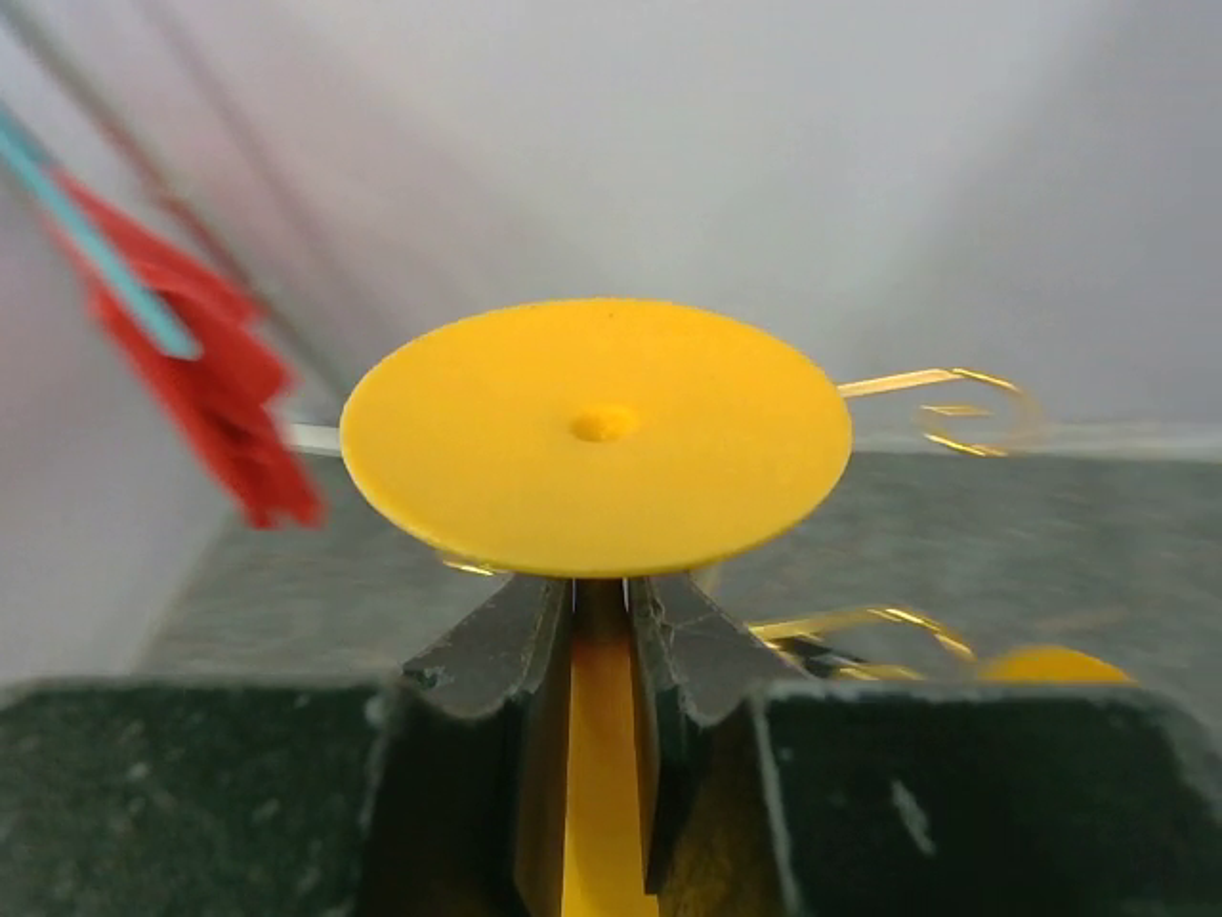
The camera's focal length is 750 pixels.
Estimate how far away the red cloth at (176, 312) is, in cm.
53.2
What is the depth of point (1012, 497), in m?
0.628
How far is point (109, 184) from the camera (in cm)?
65.0
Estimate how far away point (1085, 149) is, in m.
0.455
